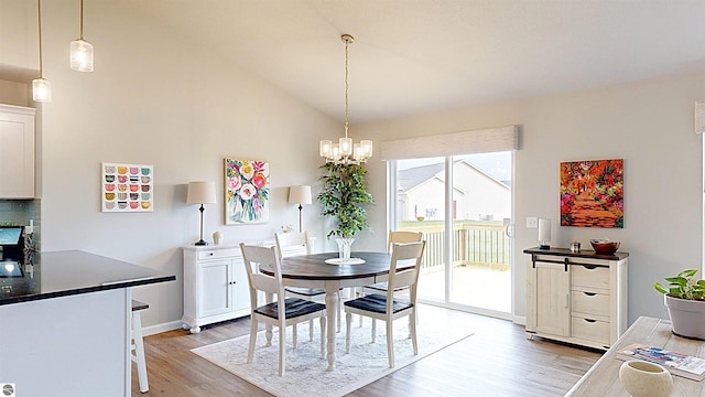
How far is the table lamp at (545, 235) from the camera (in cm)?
415.6
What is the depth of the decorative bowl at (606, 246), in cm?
374.0
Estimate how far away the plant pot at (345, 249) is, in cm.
377.1
